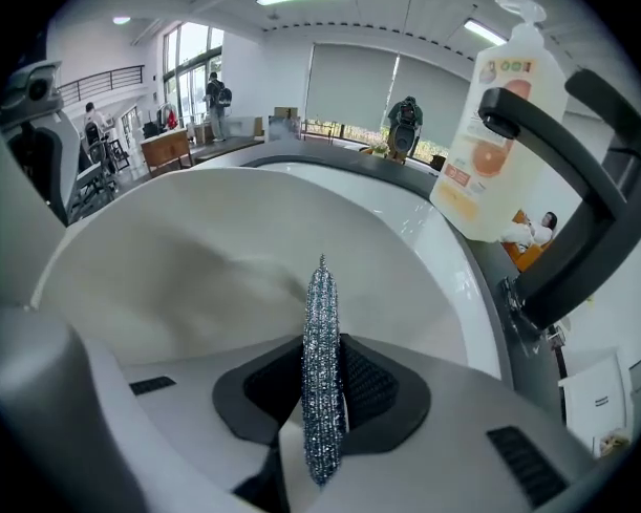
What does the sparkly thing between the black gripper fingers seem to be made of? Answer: It seems to be made of shiny silver metal or a glittery metallic material.
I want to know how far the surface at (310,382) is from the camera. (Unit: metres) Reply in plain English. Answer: Roughly 0.08 m.
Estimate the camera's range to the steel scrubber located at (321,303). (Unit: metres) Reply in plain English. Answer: Roughly 0.10 m from the viewpoint.
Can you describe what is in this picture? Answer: A gripper with black fingers holds a sparkly silver object in front of a large pale basin, with a pump bottle and a curved black fixture on the right and people in a bright room with large windows behind.
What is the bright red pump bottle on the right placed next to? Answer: The pump bottle isn't bright red; it is clear with pale yellowish liquid, and it is next to a curved black fixture.
